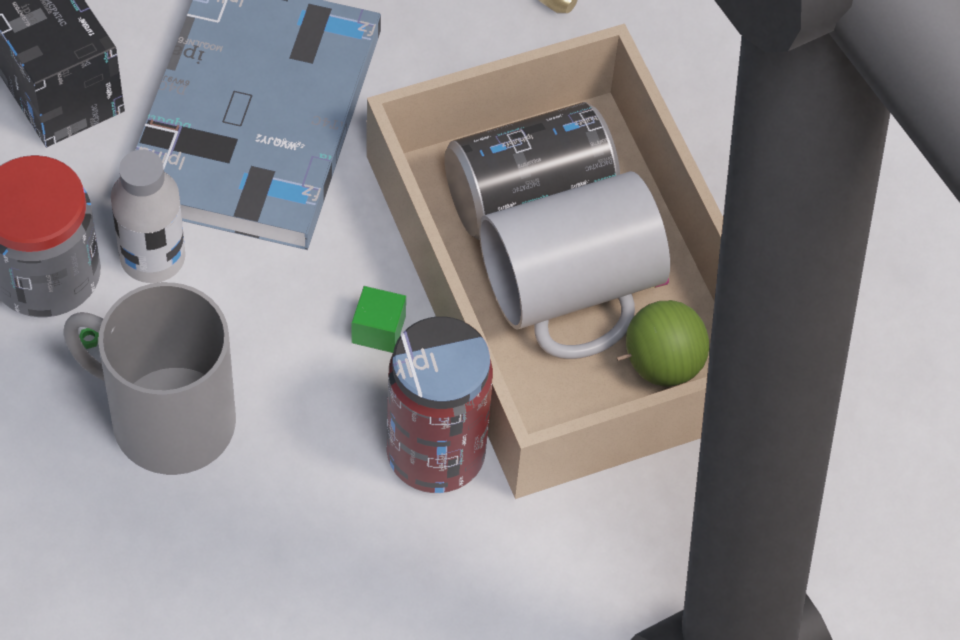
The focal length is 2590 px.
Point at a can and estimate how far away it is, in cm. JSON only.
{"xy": [528, 161], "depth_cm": 182.3}
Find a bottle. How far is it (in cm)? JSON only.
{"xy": [147, 219], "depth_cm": 177.7}
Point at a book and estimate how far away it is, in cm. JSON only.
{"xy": [260, 111], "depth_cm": 189.8}
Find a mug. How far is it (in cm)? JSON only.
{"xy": [575, 257], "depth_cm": 176.2}
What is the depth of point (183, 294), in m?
1.720
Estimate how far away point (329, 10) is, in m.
1.947
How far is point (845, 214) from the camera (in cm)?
119.4
